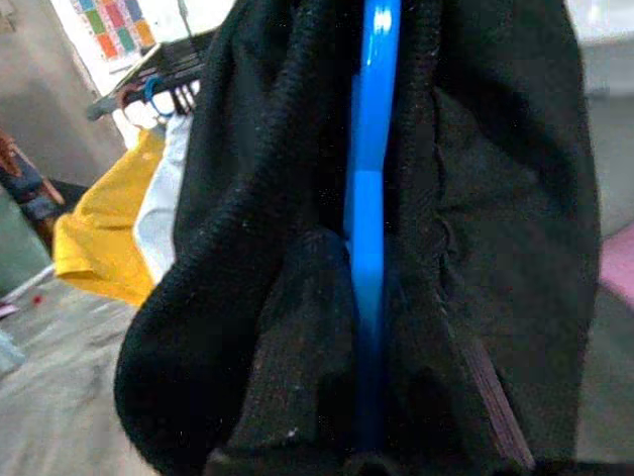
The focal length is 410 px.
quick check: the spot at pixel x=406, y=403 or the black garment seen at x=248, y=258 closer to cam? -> The spot at pixel x=406, y=403.
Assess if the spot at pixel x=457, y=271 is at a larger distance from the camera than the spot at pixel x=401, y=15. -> Yes.
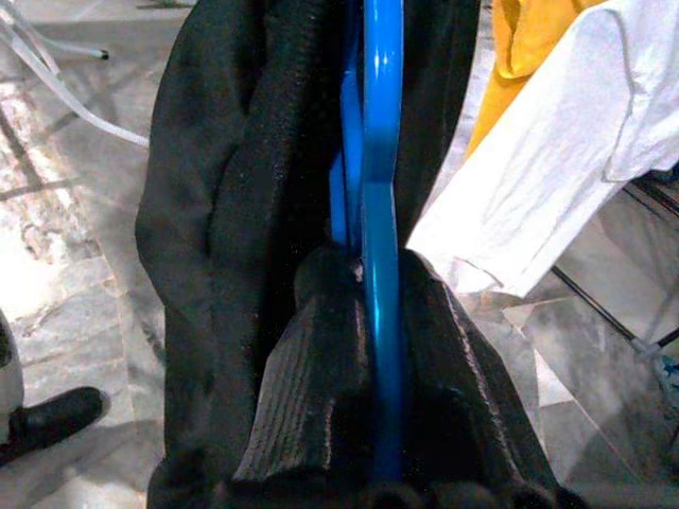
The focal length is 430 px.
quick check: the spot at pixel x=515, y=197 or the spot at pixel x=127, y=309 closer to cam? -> The spot at pixel x=515, y=197.
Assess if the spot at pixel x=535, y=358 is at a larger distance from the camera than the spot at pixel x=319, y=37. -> Yes.
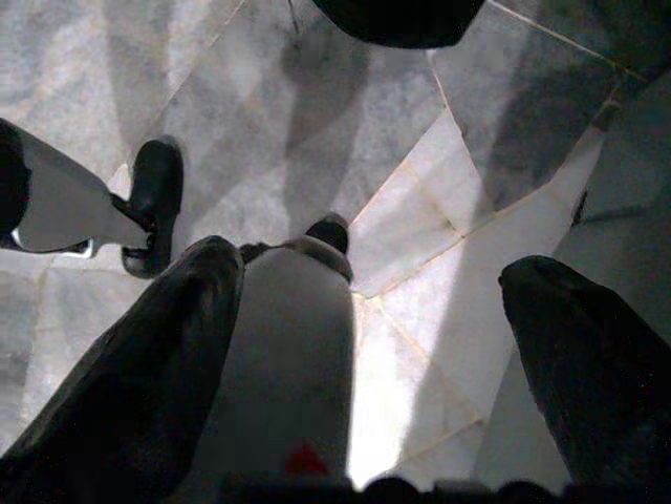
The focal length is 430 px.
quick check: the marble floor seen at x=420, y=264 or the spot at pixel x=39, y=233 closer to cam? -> The spot at pixel x=39, y=233.
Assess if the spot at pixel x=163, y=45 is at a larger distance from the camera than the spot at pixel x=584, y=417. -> Yes.
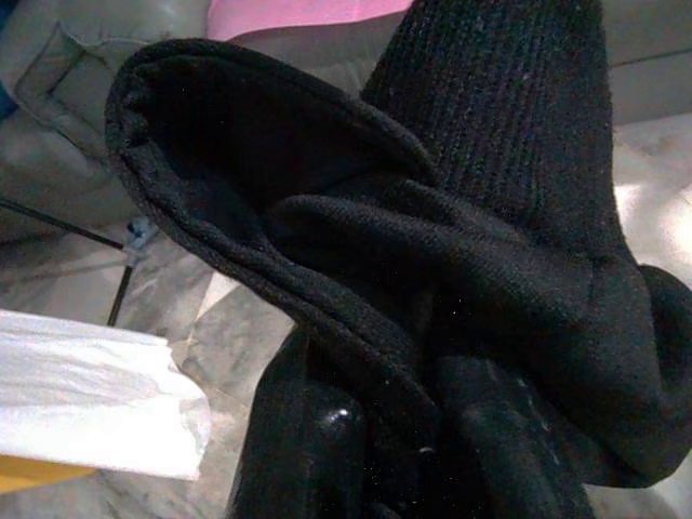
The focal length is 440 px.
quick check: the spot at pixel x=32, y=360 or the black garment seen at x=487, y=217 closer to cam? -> The black garment seen at x=487, y=217.
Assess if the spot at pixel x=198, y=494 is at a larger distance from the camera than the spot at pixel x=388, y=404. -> Yes.
